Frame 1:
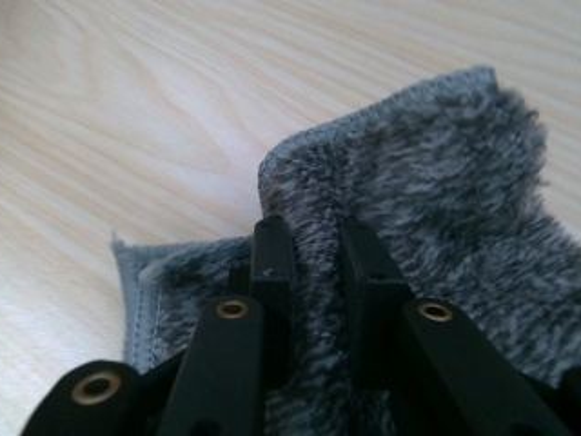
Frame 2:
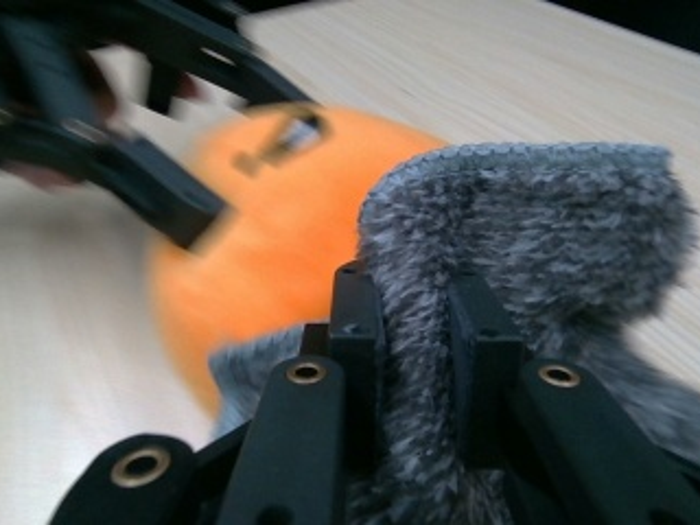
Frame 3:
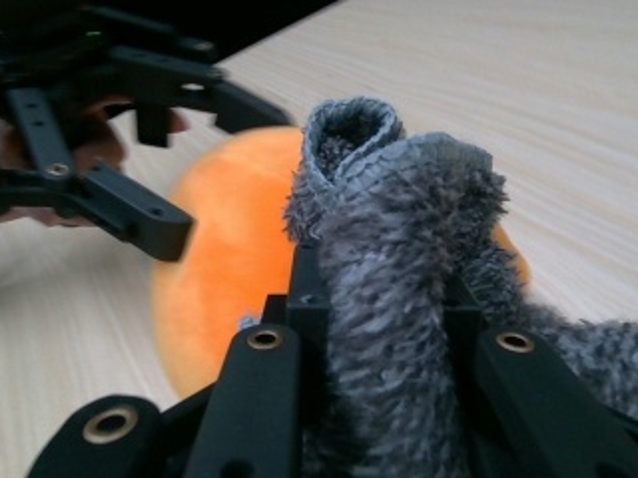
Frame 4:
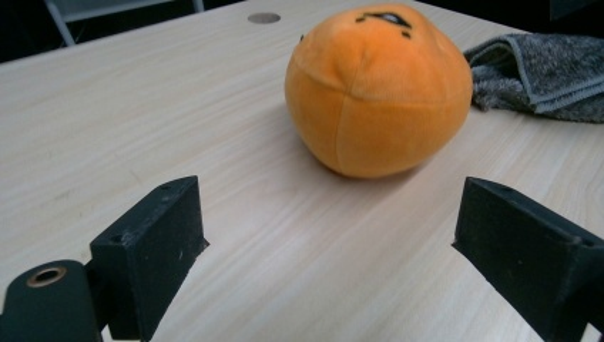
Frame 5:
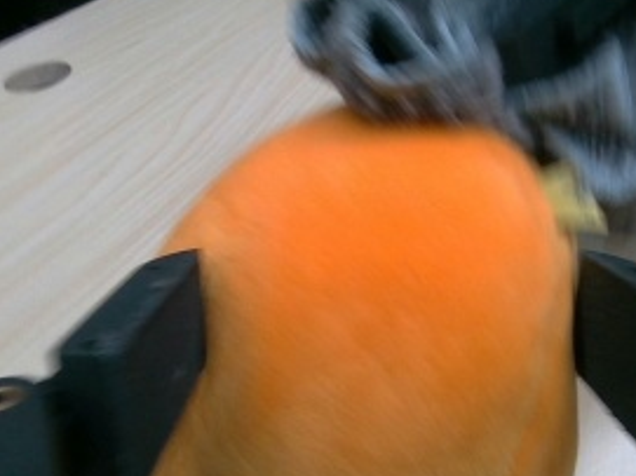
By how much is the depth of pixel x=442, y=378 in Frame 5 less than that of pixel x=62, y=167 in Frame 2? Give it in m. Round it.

0.06 m

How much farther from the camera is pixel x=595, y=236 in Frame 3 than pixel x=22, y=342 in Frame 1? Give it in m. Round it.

0.11 m

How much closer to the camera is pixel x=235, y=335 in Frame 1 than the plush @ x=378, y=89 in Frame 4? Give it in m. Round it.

0.10 m

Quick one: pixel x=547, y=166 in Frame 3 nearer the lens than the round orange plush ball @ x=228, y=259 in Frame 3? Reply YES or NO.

NO

